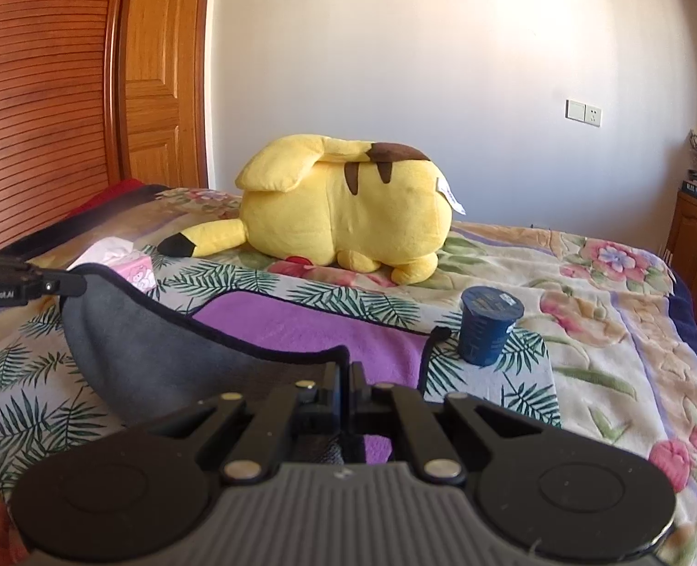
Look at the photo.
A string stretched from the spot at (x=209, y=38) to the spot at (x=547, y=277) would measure 203.8 cm.
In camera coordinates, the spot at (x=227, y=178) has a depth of 186.5 cm.
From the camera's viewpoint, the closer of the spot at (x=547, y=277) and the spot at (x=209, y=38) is the spot at (x=547, y=277).
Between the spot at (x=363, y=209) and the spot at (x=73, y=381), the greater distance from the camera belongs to the spot at (x=363, y=209).
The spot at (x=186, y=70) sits 144.4 cm from the camera.
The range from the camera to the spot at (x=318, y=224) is 55.9 cm.
